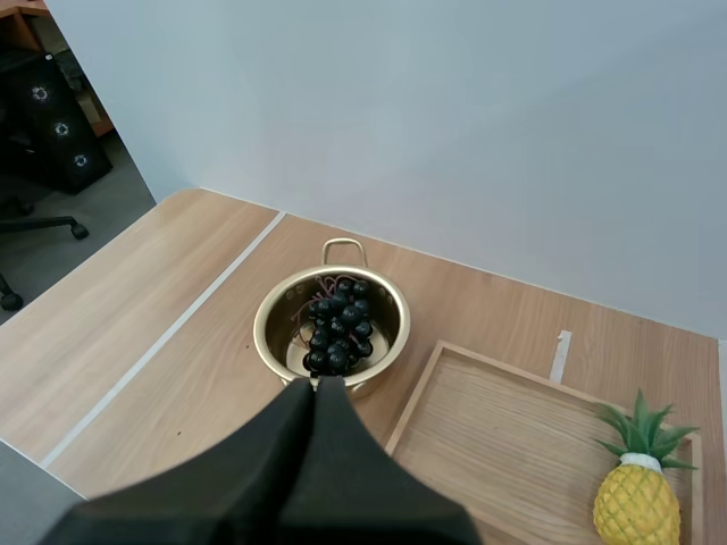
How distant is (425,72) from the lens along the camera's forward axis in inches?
17.40

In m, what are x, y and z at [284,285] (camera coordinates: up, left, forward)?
(-0.010, 0.097, 0.507)

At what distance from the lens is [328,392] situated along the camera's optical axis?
0.354 feet

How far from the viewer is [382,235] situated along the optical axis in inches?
25.59

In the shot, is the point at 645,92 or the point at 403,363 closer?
the point at 645,92

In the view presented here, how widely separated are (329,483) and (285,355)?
1.510 feet

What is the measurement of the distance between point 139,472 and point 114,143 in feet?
8.14

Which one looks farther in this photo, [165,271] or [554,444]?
[165,271]

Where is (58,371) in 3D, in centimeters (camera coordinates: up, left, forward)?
(-11.5, 37.4, 52.5)

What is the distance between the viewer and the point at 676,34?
331 millimetres

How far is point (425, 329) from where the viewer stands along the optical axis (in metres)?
0.54

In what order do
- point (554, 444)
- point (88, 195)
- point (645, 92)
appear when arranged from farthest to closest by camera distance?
point (88, 195) > point (554, 444) > point (645, 92)

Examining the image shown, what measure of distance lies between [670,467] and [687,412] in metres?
0.11

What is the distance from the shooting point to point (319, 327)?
0.50 m

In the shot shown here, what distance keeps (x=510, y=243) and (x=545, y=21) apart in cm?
25.4

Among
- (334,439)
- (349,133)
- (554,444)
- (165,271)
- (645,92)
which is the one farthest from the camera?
(165,271)

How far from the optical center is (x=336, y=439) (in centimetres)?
8.1

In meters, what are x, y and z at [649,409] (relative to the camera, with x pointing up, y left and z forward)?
(-0.138, -0.291, 0.452)

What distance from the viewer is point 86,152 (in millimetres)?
2051

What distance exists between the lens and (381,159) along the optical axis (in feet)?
1.80

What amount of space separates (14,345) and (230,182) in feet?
1.23

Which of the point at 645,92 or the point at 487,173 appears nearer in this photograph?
the point at 645,92

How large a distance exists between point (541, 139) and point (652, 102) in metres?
0.10
